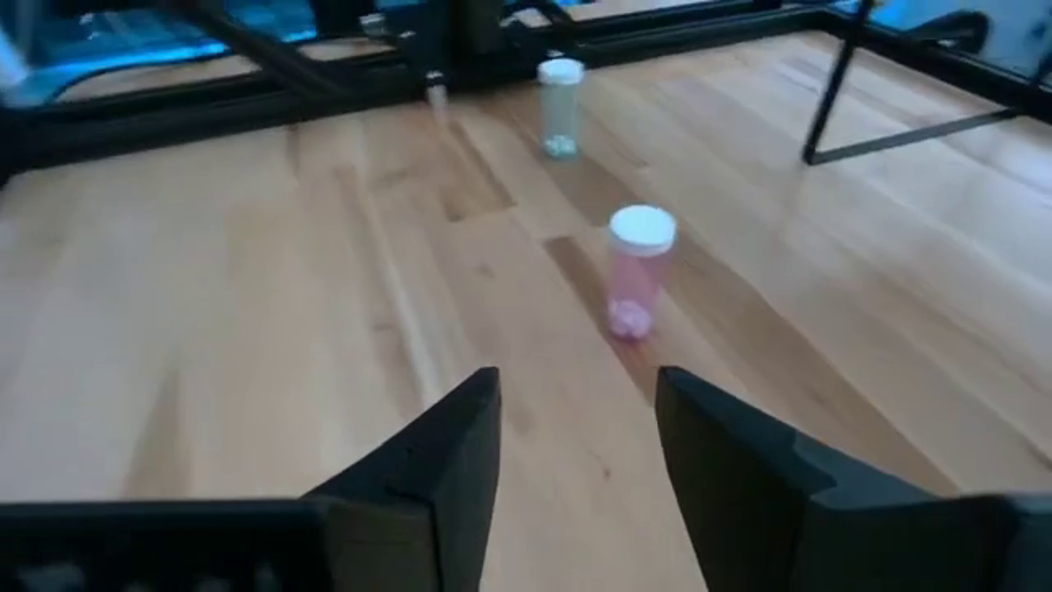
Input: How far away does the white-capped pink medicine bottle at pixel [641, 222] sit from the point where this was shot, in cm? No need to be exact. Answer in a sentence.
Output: The white-capped pink medicine bottle at pixel [641, 222] sits about 22 cm away.
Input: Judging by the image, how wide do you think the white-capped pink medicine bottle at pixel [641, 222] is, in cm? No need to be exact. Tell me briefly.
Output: Around 2 cm, I'd say.
